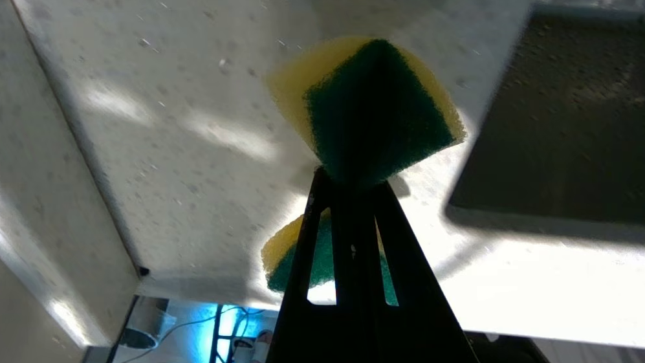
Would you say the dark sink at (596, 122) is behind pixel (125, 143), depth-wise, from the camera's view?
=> yes
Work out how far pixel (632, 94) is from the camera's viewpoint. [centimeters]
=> ~28.3 centimeters
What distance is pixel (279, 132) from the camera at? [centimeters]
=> ~16.0 centimeters
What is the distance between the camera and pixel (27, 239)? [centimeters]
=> ~14.9 centimeters
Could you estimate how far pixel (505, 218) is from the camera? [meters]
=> ~0.203 meters
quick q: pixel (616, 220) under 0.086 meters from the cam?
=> no
